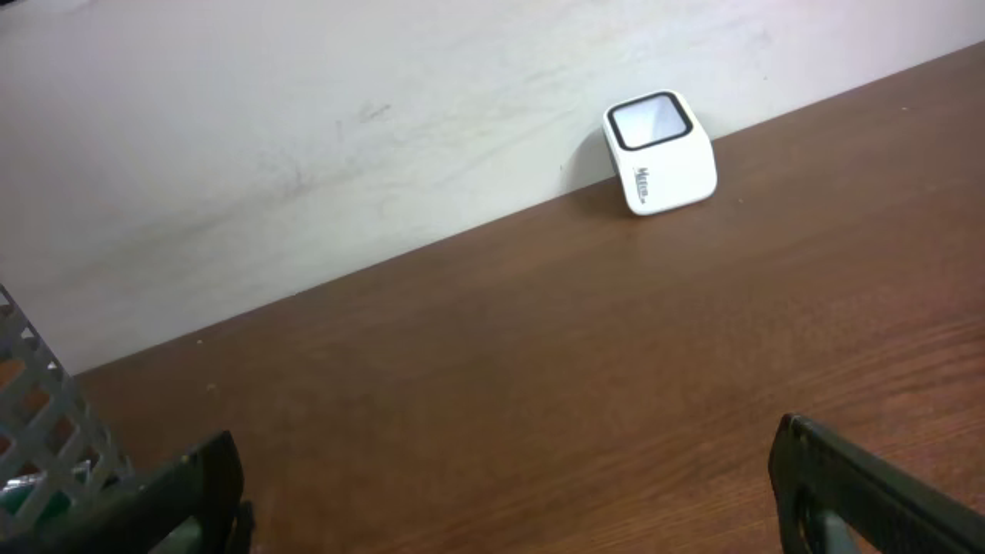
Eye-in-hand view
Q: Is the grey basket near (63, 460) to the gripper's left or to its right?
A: Left.
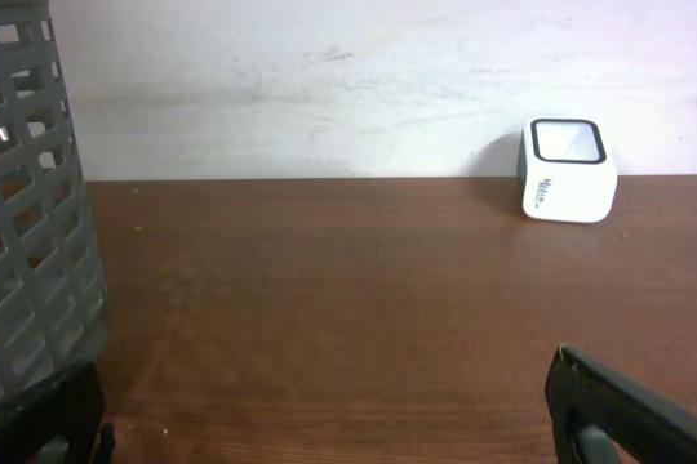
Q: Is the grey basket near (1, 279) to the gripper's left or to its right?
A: Left.
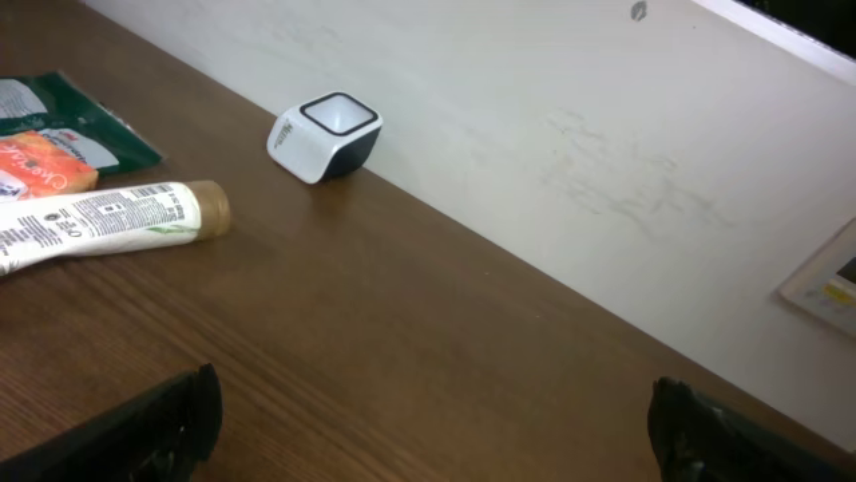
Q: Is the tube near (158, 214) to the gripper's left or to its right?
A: Left.
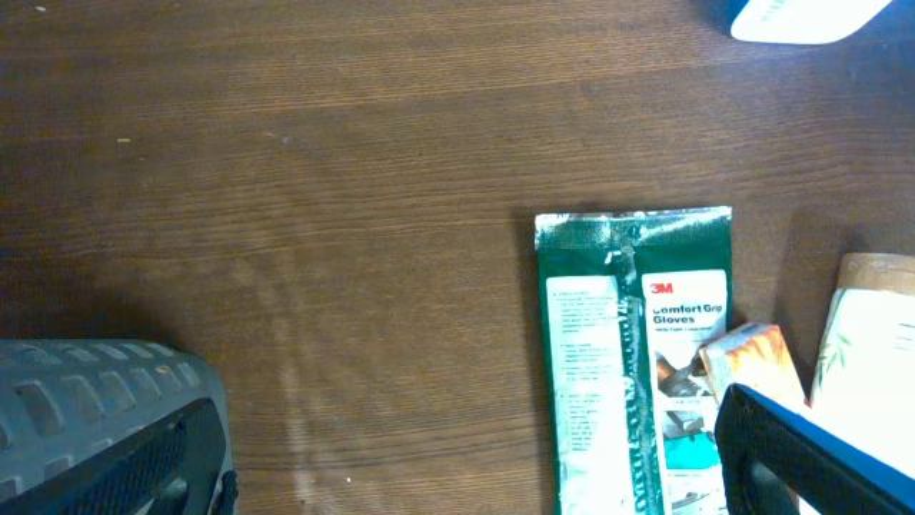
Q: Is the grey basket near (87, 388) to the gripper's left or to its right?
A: Left.
